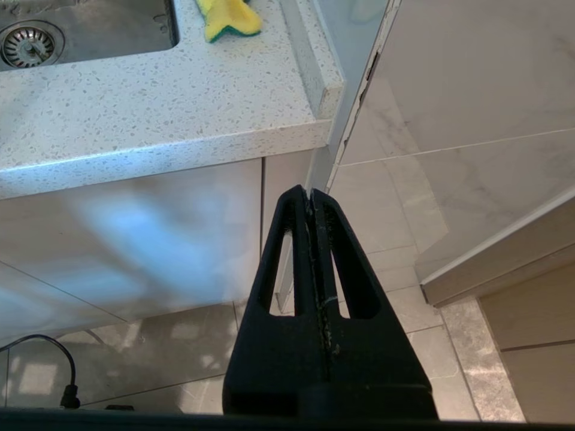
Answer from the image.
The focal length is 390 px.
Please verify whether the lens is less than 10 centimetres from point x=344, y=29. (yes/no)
No.

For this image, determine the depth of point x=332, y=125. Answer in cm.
~30.2 centimetres.

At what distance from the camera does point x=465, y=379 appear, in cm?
~82.7 centimetres.

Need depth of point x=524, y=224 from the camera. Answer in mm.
~569 millimetres.

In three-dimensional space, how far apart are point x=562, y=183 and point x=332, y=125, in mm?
~337 millimetres.

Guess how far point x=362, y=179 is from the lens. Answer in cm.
~36.2 centimetres.

